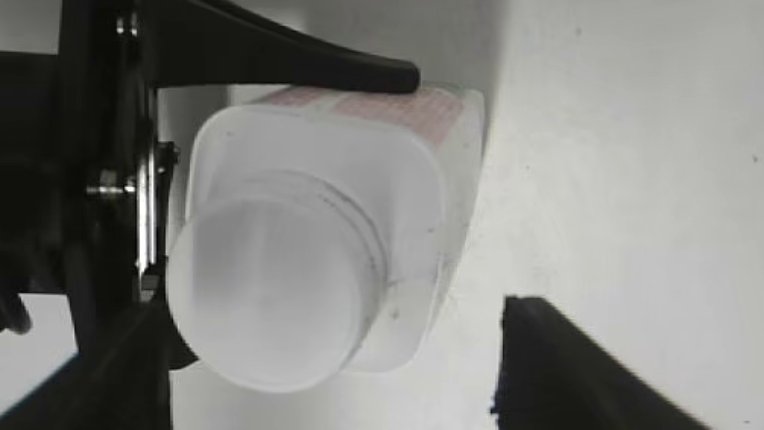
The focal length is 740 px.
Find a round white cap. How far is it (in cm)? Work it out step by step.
Location: (275, 271)
Endpoints: (223, 375), (326, 184)
Apparent size = sqrt((326 - 223)**2 + (375 - 184)**2) = 217 px
Physical size ~ 4.0 cm
Depth = focal length * physical size / apparent size = 740 * 4.0 / 217 = 13.6 cm
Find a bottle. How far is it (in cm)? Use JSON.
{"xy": [319, 242], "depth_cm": 12.8}
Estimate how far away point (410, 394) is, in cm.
27.9
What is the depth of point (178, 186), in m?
0.275
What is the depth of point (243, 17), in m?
0.192
